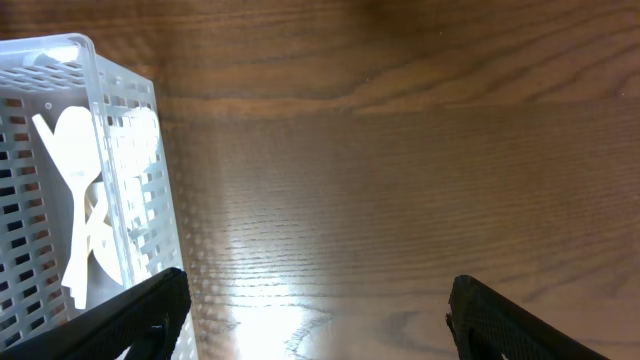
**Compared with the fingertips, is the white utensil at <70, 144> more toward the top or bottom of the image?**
The white utensil at <70, 144> is closer to the top edge than the fingertips.

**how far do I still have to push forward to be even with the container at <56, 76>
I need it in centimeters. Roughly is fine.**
Counting only the direction the gripper points, the container at <56, 76> is ahead of the jaw tips by 16cm.

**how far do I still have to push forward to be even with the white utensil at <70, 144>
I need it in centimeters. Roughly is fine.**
Counting only the direction the gripper points, the white utensil at <70, 144> is ahead of the jaw tips by 17cm.

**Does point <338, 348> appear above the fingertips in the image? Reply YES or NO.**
NO.

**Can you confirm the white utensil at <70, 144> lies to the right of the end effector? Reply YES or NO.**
NO

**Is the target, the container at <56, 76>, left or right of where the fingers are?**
In this image, the container at <56, 76> sits on the gripper's left.

